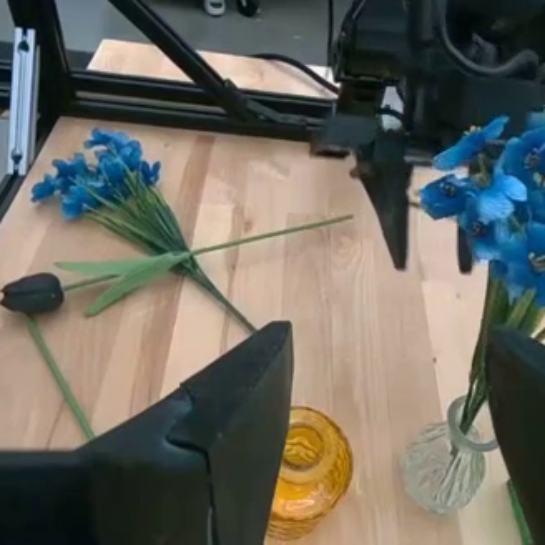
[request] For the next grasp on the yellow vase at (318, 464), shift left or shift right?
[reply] Left, judging by the image.
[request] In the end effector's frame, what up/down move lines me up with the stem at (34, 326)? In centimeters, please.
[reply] The gripper's vertical error to the stem at (34, 326), expressed in its own frame, is 16.4 centimeters down.
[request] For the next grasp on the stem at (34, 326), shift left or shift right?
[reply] Left, judging by the image.
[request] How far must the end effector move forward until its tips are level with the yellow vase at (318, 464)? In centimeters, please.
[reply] 16.1 centimeters from the fingertips.
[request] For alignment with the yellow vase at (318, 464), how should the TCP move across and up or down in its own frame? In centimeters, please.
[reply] Move 2.5 centimeters to the left and 18.0 centimeters down.
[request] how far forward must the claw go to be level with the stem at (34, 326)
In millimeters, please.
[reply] 302 millimeters or so.
